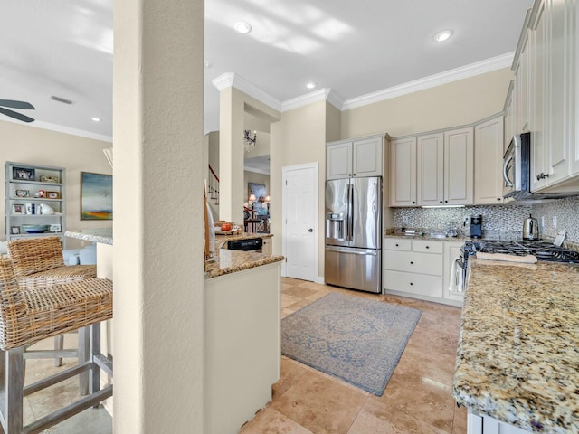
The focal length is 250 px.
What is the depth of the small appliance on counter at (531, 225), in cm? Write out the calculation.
Endpoints: (530, 213), (530, 240)
Real size: about 28.7 cm
Size in pixels = 240 - 213 = 27 px
Distance from the camera = focal length * real size / size in pixels = 250 * 28.7 / 27 = 265.7 cm
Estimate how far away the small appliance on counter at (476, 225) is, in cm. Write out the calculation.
Endpoints: (476, 215), (476, 238)
Real size: about 31.7 cm
Size in pixels = 238 - 215 = 23 px
Distance from the camera = focal length * real size / size in pixels = 250 * 31.7 / 23 = 344.6 cm
